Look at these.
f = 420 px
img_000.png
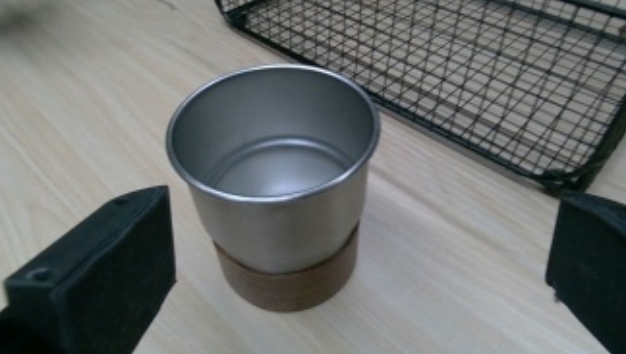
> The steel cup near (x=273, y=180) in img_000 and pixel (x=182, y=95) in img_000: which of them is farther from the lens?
pixel (x=182, y=95) in img_000
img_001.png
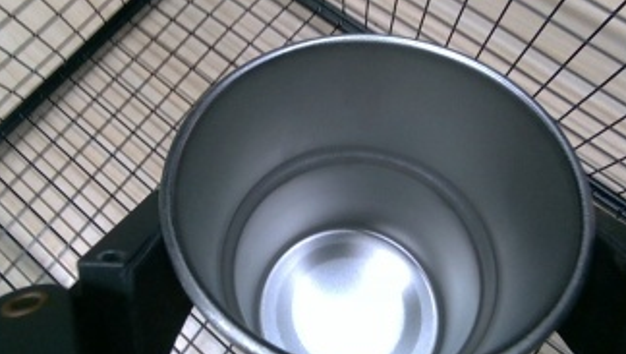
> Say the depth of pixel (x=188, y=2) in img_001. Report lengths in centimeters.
approx. 20.8 centimeters
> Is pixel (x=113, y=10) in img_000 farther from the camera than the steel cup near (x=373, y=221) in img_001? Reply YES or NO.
YES
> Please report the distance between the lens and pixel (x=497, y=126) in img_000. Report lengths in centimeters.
approx. 27.5 centimeters
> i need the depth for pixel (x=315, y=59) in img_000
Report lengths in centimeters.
approx. 33.7 centimeters
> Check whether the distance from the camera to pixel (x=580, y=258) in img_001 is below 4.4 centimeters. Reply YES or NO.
NO
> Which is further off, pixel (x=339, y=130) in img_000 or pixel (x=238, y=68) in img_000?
pixel (x=238, y=68) in img_000
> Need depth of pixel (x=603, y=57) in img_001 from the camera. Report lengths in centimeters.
approx. 18.9 centimeters
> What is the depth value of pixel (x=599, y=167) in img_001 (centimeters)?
approx. 17.7 centimeters
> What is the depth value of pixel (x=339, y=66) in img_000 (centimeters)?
approx. 33.1 centimeters
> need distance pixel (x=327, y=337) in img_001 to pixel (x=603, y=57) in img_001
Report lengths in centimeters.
approx. 17.8 centimeters
